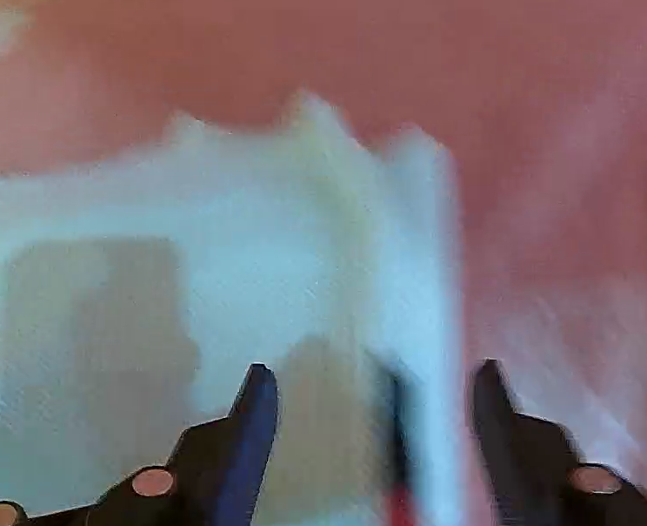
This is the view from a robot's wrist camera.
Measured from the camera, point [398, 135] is 12.0 inches away.
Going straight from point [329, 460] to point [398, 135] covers 7.2 inches.
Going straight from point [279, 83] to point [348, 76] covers 1.9 inches.
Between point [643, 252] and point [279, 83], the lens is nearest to point [643, 252].
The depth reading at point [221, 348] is 10.3 inches.
